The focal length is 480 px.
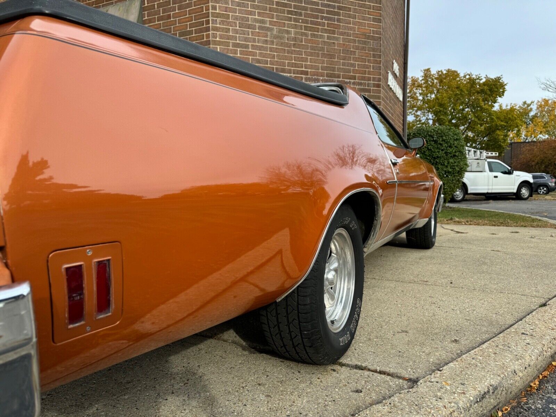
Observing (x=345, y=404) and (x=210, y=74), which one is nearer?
(x=210, y=74)

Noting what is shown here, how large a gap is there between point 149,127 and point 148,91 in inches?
4.4

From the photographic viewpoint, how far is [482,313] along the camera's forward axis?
10.0 feet

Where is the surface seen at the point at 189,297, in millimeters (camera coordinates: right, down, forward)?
(-286, 289, 1539)

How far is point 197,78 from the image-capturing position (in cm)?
157

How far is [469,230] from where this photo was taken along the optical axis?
763 cm

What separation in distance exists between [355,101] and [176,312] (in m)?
1.97

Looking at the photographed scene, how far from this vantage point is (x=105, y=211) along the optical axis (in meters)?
1.22

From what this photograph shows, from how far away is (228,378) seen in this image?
2.18 meters

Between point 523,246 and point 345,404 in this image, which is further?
point 523,246

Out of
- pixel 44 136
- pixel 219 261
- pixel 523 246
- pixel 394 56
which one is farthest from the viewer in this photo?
pixel 394 56

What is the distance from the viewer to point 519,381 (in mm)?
2182

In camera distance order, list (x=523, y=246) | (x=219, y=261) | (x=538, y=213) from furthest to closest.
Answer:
(x=538, y=213), (x=523, y=246), (x=219, y=261)

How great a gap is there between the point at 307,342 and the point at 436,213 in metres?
4.14

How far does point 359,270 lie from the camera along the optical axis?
257 centimetres

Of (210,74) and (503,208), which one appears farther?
(503,208)

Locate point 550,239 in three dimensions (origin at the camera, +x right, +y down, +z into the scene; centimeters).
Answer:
(364, 41, 635)

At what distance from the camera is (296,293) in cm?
210

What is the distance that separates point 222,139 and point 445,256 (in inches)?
161

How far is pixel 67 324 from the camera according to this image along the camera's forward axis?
3.92 ft

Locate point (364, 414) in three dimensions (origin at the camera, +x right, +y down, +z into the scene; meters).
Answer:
(0.33, 0.78, 1.81)

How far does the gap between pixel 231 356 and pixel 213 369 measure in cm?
18

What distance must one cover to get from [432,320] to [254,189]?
1774mm
